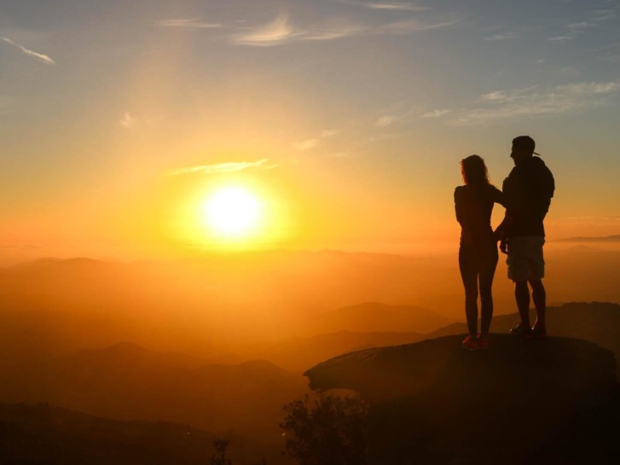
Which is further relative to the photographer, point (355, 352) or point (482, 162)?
point (355, 352)

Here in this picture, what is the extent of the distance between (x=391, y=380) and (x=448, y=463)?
263cm

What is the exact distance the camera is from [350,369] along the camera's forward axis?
1145 centimetres

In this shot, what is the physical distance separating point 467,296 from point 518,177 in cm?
246

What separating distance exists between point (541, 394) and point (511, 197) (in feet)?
11.4

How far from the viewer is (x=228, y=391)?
245ft

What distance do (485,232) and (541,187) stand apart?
4.22ft

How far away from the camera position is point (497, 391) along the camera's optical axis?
868 centimetres

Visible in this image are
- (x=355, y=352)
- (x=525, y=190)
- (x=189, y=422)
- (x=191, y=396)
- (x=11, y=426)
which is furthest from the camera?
(x=191, y=396)

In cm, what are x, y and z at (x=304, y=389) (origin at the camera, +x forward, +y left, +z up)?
(7330, 82, -2381)

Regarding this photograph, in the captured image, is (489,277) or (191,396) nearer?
(489,277)

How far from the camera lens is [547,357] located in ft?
31.2

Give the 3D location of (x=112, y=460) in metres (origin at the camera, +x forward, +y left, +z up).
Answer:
(29.78, 12.43, -14.31)

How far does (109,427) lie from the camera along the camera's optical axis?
38.2m

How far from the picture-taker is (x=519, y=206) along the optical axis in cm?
910

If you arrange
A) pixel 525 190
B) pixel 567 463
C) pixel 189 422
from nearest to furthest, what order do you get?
pixel 567 463
pixel 525 190
pixel 189 422

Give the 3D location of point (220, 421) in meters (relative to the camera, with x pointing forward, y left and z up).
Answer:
(64.01, 11.98, -25.18)

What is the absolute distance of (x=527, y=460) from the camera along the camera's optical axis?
7526mm

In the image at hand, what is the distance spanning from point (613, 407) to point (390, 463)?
380cm

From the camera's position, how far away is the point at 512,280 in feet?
30.7

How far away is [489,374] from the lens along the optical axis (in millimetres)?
9108

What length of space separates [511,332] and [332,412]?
359 inches
